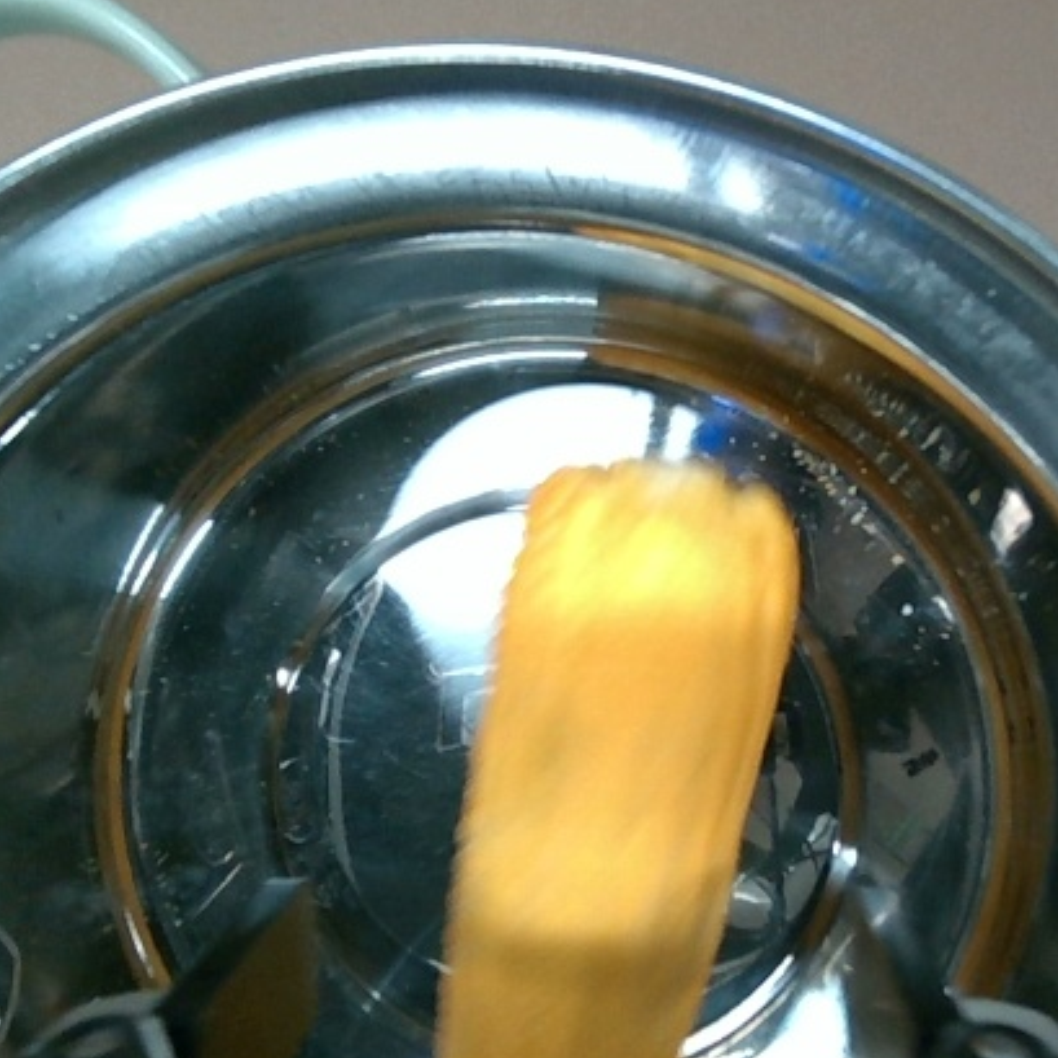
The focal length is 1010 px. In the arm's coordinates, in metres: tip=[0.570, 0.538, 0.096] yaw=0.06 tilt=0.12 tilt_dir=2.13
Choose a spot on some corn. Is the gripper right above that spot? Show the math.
Corn: at (611, 813)
Spot straight below the gripper: (590, 919)
Offset right in the image ≈ 0.004 m
Offset up in the image ≈ 0.019 m
Image right, in the arm's axes = (cos(yaw), sin(yaw)) = (cos(0.06), sin(0.06)) = (0.998, 0.060)
Image up, in the arm's axes = (-sin(yaw), cos(yaw)) = (-0.060, 0.998)
Move = offset right · image right + offset up · image up = 0.004 · (0.998, 0.060) + 0.019 · (-0.060, 0.998) = (0.003, 0.019) m
New position = tip + move = (0.570, 0.538) + (0.003, 0.019) = (0.573, 0.557) m
Length of the move = √(0.003² + 0.019²) = 0.019 m
Lined up (within 0.02 m)? 0.019 < 0.02, so yes
